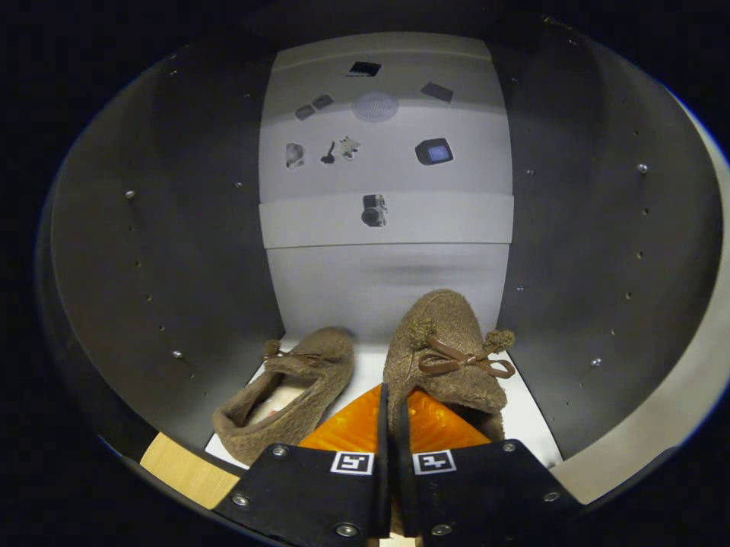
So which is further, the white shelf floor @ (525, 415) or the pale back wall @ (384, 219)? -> The pale back wall.
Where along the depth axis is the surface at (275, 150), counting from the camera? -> ~11.6 inches.
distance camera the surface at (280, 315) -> ~15.0 inches.
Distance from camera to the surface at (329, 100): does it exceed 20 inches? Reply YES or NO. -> NO.
